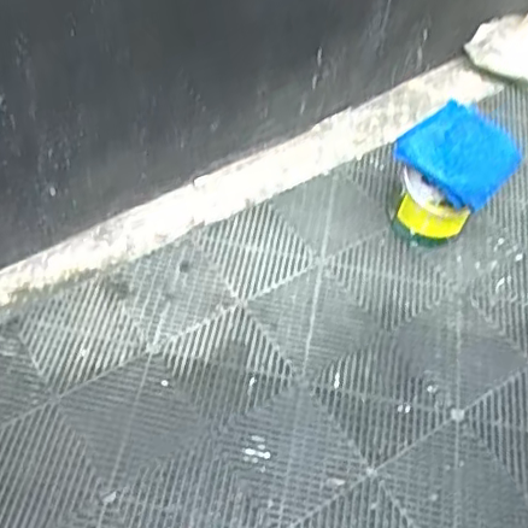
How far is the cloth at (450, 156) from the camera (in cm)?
144.3
